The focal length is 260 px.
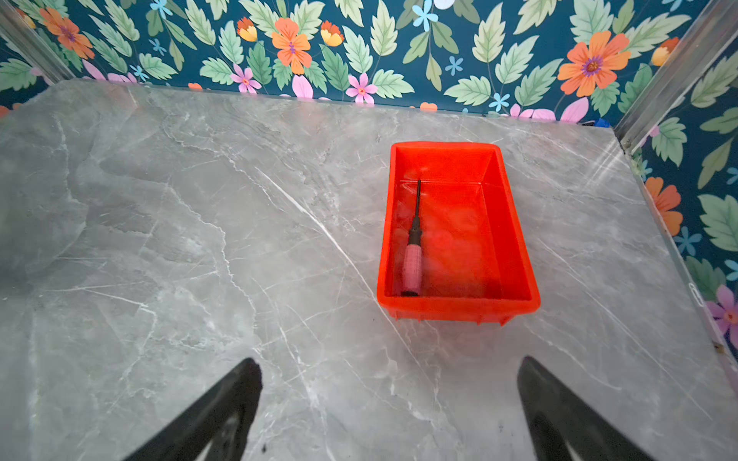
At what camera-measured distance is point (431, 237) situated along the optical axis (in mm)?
315

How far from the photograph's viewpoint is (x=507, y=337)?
25.1 cm

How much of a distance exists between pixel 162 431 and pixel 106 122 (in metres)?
0.657

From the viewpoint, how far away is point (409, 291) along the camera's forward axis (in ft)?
0.831

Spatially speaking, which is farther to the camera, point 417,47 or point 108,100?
point 108,100

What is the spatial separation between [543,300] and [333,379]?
22.4cm

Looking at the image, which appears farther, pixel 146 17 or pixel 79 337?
pixel 146 17

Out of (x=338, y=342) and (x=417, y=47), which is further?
(x=417, y=47)

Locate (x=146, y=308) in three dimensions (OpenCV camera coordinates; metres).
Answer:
(-0.248, 0.083, 0.282)

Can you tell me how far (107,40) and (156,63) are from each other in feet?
0.313

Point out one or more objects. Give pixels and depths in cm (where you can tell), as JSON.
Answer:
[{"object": "bin", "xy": [455, 305]}, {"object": "screwdriver", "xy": [413, 255], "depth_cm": 27.4}]

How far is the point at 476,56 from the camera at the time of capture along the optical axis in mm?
412

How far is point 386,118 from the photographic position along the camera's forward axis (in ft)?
1.498

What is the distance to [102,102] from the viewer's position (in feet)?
1.718

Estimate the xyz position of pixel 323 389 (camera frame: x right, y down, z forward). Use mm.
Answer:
(-45, 137, 233)

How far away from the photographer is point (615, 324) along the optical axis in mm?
255

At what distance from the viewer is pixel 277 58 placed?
19.15 inches

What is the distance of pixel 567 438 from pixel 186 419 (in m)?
0.100
